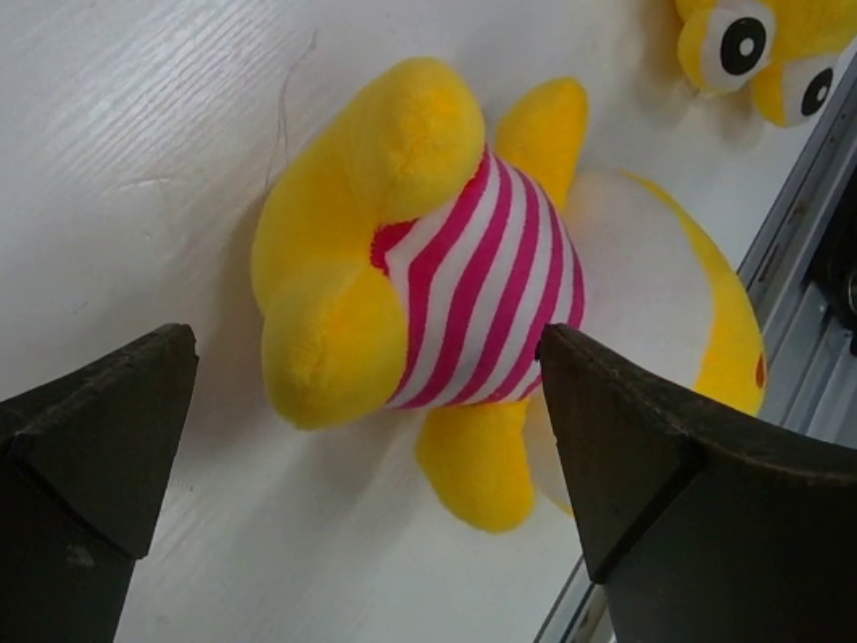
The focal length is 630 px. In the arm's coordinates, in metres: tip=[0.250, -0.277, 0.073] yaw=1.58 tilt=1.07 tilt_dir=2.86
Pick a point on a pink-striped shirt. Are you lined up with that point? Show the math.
Pink-striped shirt: pixel (485, 271)
Spot straight below the gripper: (366, 334)
Error right in the image ≈ 0.031 m
Error up in the image ≈ 0.016 m
Image right, in the arm's axes = (cos(yaw), sin(yaw)) = (cos(1.58), sin(1.58)) = (-0.009, 1.000)
Image up, in the arm's axes = (-sin(yaw), cos(yaw)) = (-1.000, -0.009)
Move = error right × image right + error up × image up = 0.031 × (-0.009, 1.000) + 0.016 × (-1.000, -0.009) = (-0.016, 0.031) m
Goal = tip + move = (0.250, -0.277) + (-0.016, 0.031) = (0.234, -0.246) m
Length of the move = √((-0.016)² + 0.031²) = 0.035 m
Lined up (within 0.02 m)? 0.035 ≥ 0.02, so no
